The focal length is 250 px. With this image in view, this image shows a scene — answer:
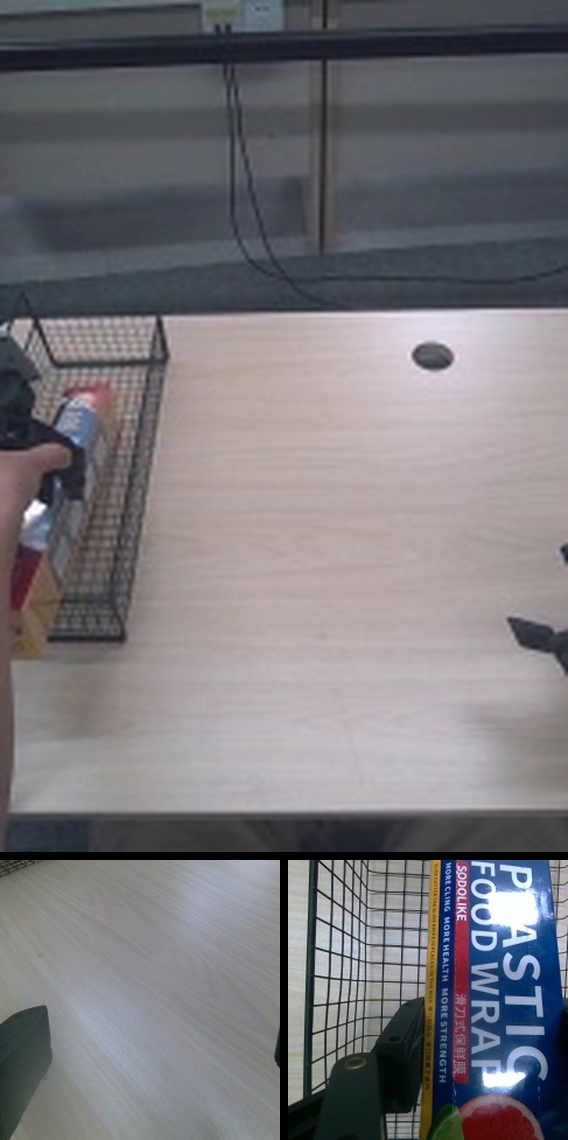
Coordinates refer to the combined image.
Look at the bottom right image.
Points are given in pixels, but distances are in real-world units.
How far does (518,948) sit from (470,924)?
19mm

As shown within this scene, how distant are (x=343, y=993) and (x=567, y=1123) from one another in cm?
16.1

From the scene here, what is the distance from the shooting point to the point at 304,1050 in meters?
0.12

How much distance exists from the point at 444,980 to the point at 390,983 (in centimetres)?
11.1

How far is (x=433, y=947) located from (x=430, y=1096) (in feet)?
0.16

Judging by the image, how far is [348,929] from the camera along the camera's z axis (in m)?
0.19

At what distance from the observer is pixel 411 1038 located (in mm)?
77

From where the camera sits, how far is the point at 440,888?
0.09m

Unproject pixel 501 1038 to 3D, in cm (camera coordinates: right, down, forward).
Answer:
(2.4, 1.2, 7.8)

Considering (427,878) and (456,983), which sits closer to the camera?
(456,983)

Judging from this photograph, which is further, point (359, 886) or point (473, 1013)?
point (359, 886)

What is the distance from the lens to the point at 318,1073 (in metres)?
0.20

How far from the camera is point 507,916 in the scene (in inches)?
3.48

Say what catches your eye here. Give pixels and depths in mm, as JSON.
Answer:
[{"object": "plastic wrap box", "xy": [499, 1005], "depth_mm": 81}]

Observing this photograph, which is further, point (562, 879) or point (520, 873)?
point (562, 879)

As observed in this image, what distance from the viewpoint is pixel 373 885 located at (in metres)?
0.19

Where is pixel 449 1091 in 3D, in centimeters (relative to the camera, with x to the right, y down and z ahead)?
(0.7, 2.7, 7.5)

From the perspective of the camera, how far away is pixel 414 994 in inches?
7.49
